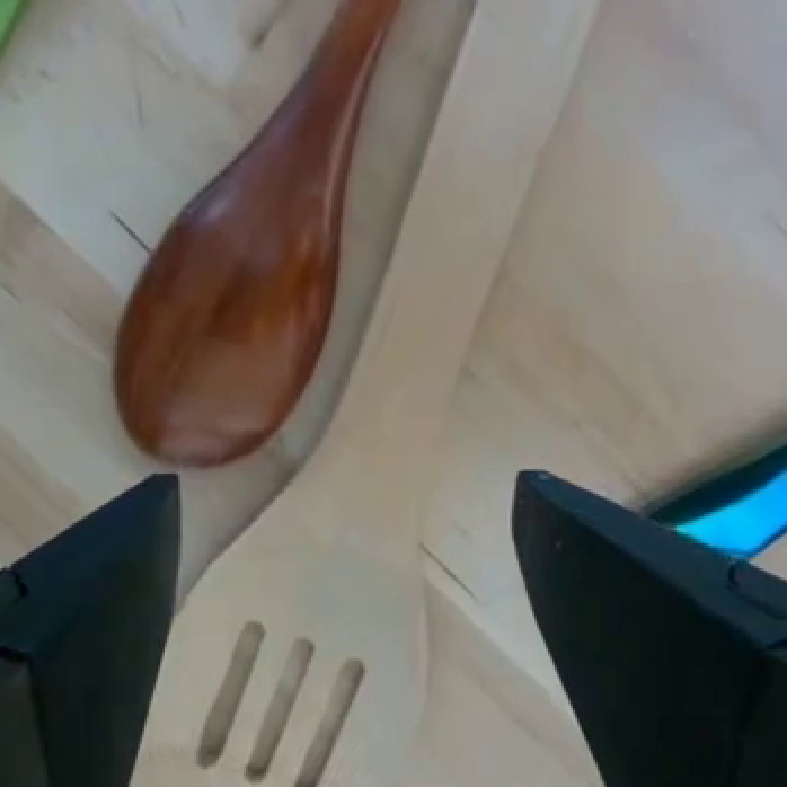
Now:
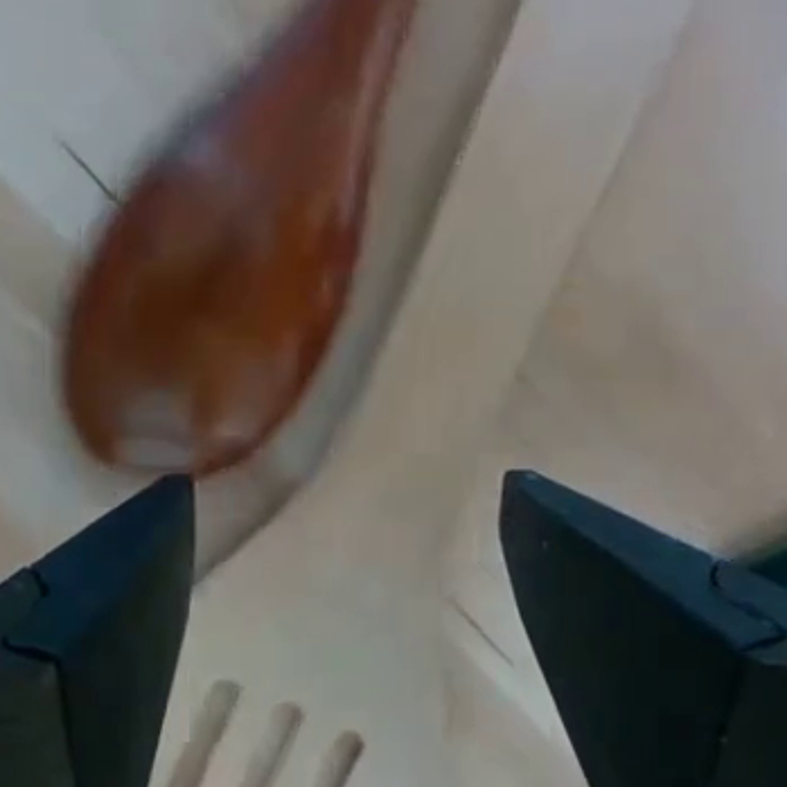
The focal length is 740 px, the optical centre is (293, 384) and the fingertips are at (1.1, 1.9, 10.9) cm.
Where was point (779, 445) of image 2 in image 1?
[674, 411]
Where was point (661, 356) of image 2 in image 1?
[574, 348]
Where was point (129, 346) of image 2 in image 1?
[166, 364]
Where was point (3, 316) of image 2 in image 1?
[71, 346]
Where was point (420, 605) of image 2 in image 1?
[400, 555]
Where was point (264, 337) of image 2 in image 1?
[268, 352]
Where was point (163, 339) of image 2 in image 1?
[191, 358]
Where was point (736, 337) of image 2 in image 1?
[631, 330]
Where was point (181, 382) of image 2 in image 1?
[207, 389]
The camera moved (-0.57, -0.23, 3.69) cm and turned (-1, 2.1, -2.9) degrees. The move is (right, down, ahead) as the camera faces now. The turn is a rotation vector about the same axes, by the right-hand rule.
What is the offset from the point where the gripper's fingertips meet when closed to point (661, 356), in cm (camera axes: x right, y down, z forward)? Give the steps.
In image 1: (574, 348)
Lens distortion: small
Corrected for the turn = (574, 348) rotated by (1, -2.1, 2.9) degrees = (545, 349)
Disparity in x = 545 − 661 = -116 px
Pixels from centre = 545 − 293 = 252 px
Depth = (focal length × move right − pixels from centre × move ahead) ÷ disparity = (740 × (-0.57) − 252 × 3.69) ÷ (-116) = (-421.8 − 929.88) ÷ (-116) = -1351.68 ÷ (-116) = 11.7 cm
Right of the camera = (x − centre x) × depth ÷ focal length = (661 − 293) × 11.7 ÷ 740 = 5.8 cm
Down from the camera = (y − centre y) × depth ÷ focal length = (356 − 384) × 11.7 ÷ 740 = -0.4 cm
Offset = (right, down, depth) − fingertips = (5.8, -0.4, 11.7) − (1.1, 1.9, 10.9) = (4.7, -2.3, 0.8) cm
Is that point where the fingertips would close? no
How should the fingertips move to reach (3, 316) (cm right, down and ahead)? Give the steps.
In image 1: (71, 346)
Lens distortion: small
Corrected for the turn = (71, 346) rotated by (1, -2.1, 2.9) degrees = (43, 320)
Disparity in x = 43 − 3 = 40 px
Pixels from centre = 43 − 293 = -250 px
Depth = (focal length × move right − pixels from centre × move ahead) ÷ disparity = (740 × (-0.57) − (-250) × 3.69) ÷ 40 = (-421.8 − (-922.5)) ÷ 40 = 500.7 ÷ 40 = 12.5 cm
Right of the camera = (x − centre x) × depth ÷ focal length = (3 − 293) × 12.5 ÷ 740 = -4.9 cm
Down from the camera = (y − centre y) × depth ÷ focal length = (316 − 384) × 12.5 ÷ 740 = -1.1 cm
Offset = (right, down, depth) − fingertips = (-4.9, -1.1, 12.5) − (1.1, 1.9, 10.9) = (-6.0, -3.0, 1.6) cm
Is that point where the fingertips would close? no
